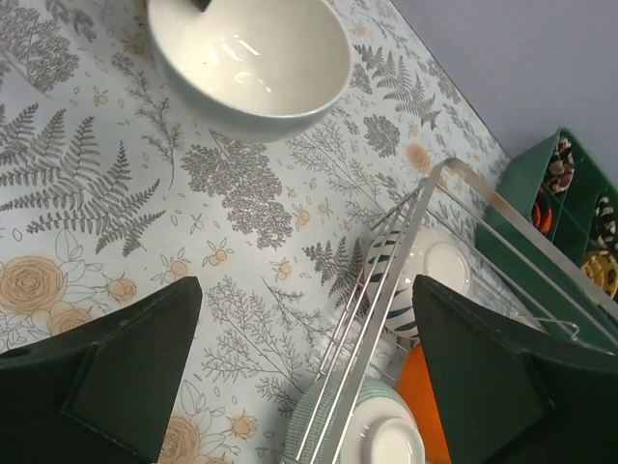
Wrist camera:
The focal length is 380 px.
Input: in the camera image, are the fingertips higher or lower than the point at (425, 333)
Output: higher
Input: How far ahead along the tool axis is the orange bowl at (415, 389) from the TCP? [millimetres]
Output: 27
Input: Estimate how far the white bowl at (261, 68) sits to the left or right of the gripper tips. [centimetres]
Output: 3 left
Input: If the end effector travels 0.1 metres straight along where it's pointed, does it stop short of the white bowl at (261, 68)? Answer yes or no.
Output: yes
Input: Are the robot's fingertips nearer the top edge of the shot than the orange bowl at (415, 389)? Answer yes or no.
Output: yes
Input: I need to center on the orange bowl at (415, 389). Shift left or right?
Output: right
